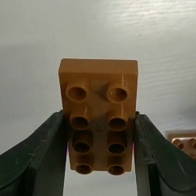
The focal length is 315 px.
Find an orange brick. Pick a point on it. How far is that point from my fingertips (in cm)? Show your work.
Where the fingertips would meet: at (100, 120), depth ≈ 14.9 cm
Orange brick: at (100, 98), depth ≈ 13.3 cm
Forward = object depth − fingertip depth = 13.3 − 14.9 = -1.6 cm
Right of the fingertips ≈ 0.1 cm
Down from the fingertips ≈ -1.1 cm
Distance = √(forward² + right² + down²) = √((-1.6)² + 0.1² + (-1.1)²) = 1.9 cm
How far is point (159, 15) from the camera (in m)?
0.282
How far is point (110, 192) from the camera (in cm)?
30.9
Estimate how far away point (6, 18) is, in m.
0.259
